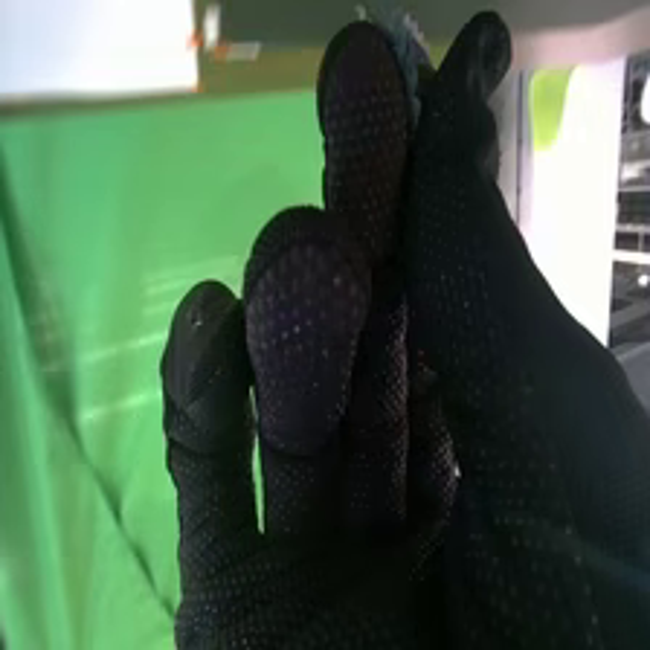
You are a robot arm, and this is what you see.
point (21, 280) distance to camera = 98 cm
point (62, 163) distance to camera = 96 cm
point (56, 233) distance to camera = 99 cm
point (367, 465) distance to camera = 9 cm
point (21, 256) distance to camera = 98 cm
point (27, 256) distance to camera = 98 cm
